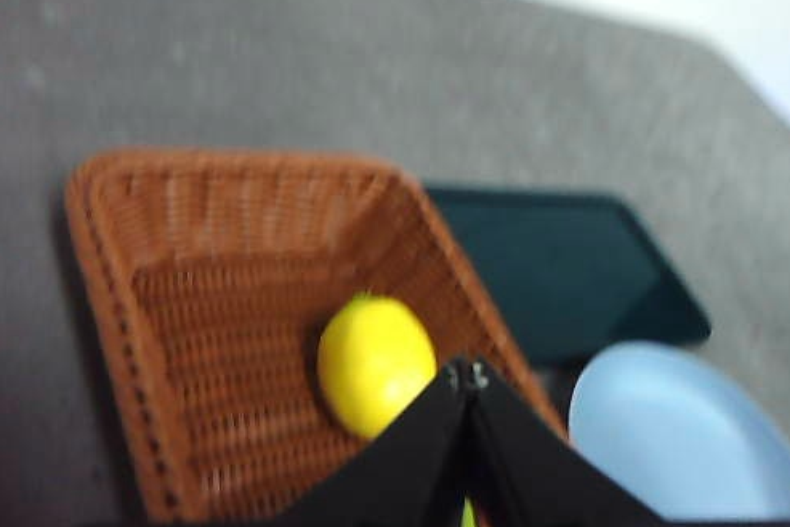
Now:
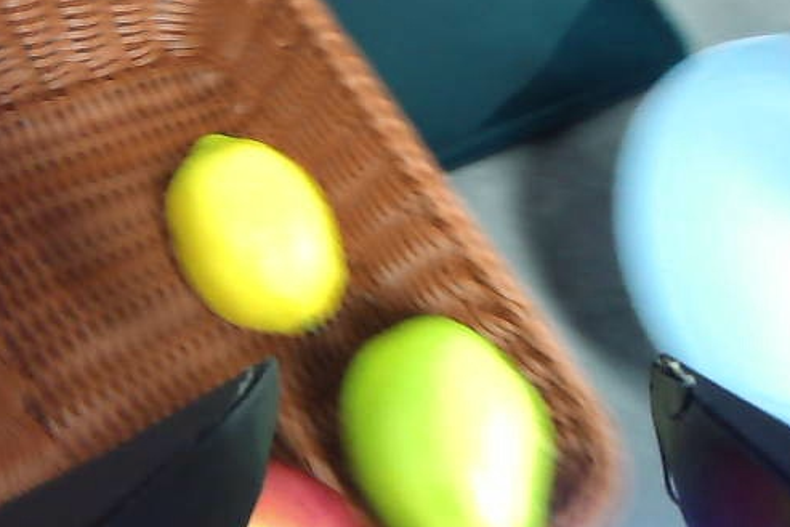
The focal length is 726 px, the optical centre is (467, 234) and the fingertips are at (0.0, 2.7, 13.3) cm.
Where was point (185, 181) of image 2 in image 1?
[345, 319]
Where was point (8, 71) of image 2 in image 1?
[226, 238]
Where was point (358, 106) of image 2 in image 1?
[465, 298]
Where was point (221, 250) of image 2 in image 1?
[364, 365]
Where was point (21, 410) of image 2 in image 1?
[185, 464]
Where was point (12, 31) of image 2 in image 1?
[238, 214]
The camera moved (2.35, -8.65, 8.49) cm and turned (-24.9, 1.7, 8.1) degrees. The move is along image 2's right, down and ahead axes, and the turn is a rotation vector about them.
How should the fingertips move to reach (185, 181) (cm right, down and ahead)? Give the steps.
In image 1: (345, 319)
Lens distortion: small
Corrected for the turn = (345, 319) rotated by (24.9, -1.7, -8.1) degrees = (308, 15)
Shift in y = 15 - 181 = -166 px
Pixels from centre = 15 - 234 = -219 px
Depth = (focal length * move down - pixels from centre * move ahead) / shift = (726 * (-8.65) - (-219) * 8.49) / (-166) = (-6279.9 - (-1859.31)) / (-166) = -4420.59 / (-166) = 26.6 cm
Right of the camera = (x - centre x) * depth / focal length = (185 - 467) * 26.6 / 726 = -10.3 cm
Down from the camera = (y - centre y) * depth / focal length = (181 - 234) * 26.6 / 726 = -1.9 cm
Offset = (right, down, depth) - fingertips = (-10.3, -1.9, 26.6) - (0.0, 2.7, 13.3) = (-10.3, -4.6, 13.3) cm
Between the fingers? no
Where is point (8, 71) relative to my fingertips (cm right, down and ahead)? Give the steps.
In image 1: (226, 238)
Lens distortion: small
Corrected for the turn = (226, 238) rotated by (24.9, -1.7, -8.1) degrees = (158, -57)
Shift in x = 158 - 8 = 150 px
Pixels from centre = 158 - 467 = -309 px
Depth = (focal length * move right - pixels from centre * move ahead) / shift = (726 * 2.35 - (-309) * 8.49) / 150 = (1706.1 - (-2623.41)) / 150 = 4329.51 / 150 = 28.9 cm
Right of the camera ~ -18.1 cm
Down from the camera ~ -6.5 cm
Offset = (right, down, depth) - fingertips = (-18.1, -6.5, 28.9) - (0.0, 2.7, 13.3) = (-18.1, -9.2, 15.6) cm
Between the fingers? no
